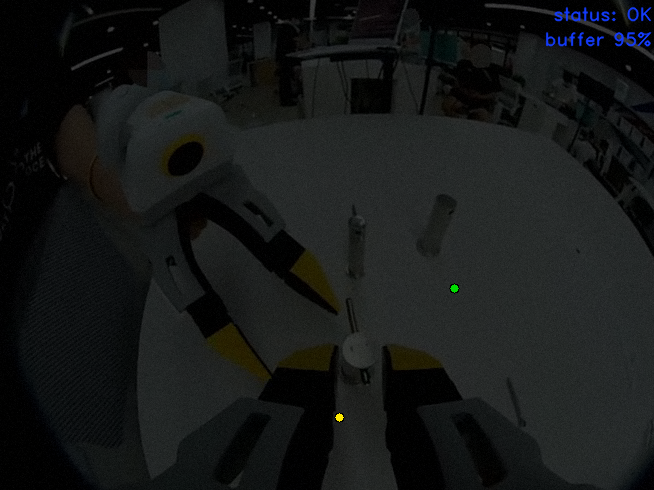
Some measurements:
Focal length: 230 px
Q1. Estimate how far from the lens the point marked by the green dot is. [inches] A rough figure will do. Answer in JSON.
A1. {"result_in": 7}

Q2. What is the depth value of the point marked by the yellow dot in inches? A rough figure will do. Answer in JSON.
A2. {"result_in": 5}

